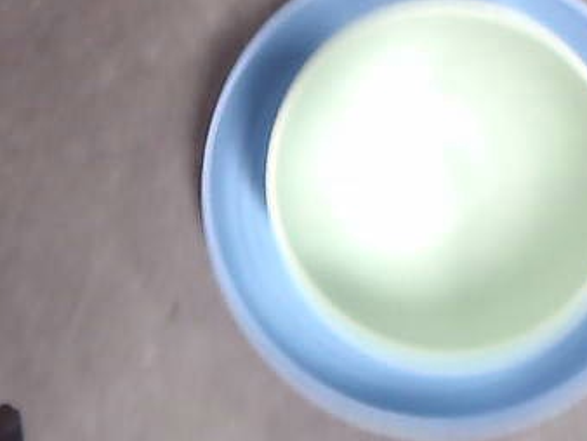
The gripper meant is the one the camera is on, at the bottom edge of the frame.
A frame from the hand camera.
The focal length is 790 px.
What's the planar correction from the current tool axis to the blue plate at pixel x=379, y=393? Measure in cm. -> right 2.5 cm, then down 10.8 cm
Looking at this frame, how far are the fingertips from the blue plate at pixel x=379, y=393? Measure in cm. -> approx. 21.2 cm
